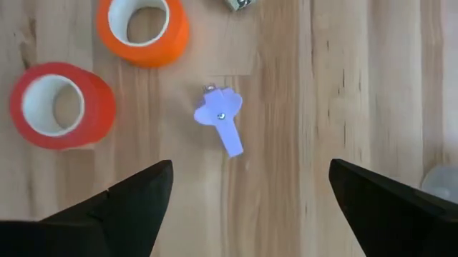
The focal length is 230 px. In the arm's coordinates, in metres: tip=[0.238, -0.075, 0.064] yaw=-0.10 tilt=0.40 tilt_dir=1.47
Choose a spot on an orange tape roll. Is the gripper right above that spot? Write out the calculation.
Orange tape roll: pixel (144, 29)
Spot straight below the gripper: (246, 156)
Gap right in the image ≈ -0.083 m
Gap up in the image ≈ 0.102 m
Image right, in the arm's axes = (cos(yaw), sin(yaw)) = (cos(-0.10), sin(-0.10)) = (0.995, -0.100)
Image up, in the arm's axes = (-sin(yaw), cos(yaw)) = (0.100, 0.995)
Move = gap right × image right + gap up × image up = -0.083 × (0.995, -0.100) + 0.102 × (0.100, 0.995) = (-0.072, 0.110) m
New position = tip + move = (0.238, -0.075) + (-0.072, 0.110) = (0.166, 0.035) m
Distance to move = √((-0.072)² + 0.110²) = 0.131 m
Lined up (within 0.02 m)? 0.131 ≥ 0.02, so no
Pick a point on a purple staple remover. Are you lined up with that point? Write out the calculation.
Purple staple remover: pixel (222, 124)
Spot straight below the gripper: (246, 156)
Gap right in the image ≈ -0.017 m
Gap up in the image ≈ 0.023 m
Image right, in the arm's axes = (cos(yaw), sin(yaw)) = (cos(-0.10), sin(-0.10)) = (0.995, -0.100)
Image up, in the arm's axes = (-sin(yaw), cos(yaw)) = (0.100, 0.995)
Move = gap right × image right + gap up × image up = -0.017 × (0.995, -0.100) + 0.023 × (0.100, 0.995) = (-0.015, 0.025) m
New position = tip + move = (0.238, -0.075) + (-0.015, 0.025) = (0.223, -0.050) m
Distance to move = √((-0.015)² + 0.025²) = 0.029 m
Lined up (within 0.02 m)? 0.029 ≥ 0.02, so no
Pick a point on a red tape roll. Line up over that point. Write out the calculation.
Red tape roll: pixel (61, 103)
Spot straight below the gripper: (246, 156)
Gap right in the image ≈ -0.151 m
Gap up in the image ≈ 0.042 m
Image right, in the arm's axes = (cos(yaw), sin(yaw)) = (cos(-0.10), sin(-0.10)) = (0.995, -0.100)
Image up, in the arm's axes = (-sin(yaw), cos(yaw)) = (0.100, 0.995)
Move = gap right × image right + gap up × image up = -0.151 × (0.995, -0.100) + 0.042 × (0.100, 0.995) = (-0.146, 0.057) m
New position = tip + move = (0.238, -0.075) + (-0.146, 0.057) = (0.092, -0.018) m
Distance to move = √((-0.146)² + 0.057²) = 0.157 m
Already lined up (within 0.02 m)? 0.157 ≥ 0.02, so no
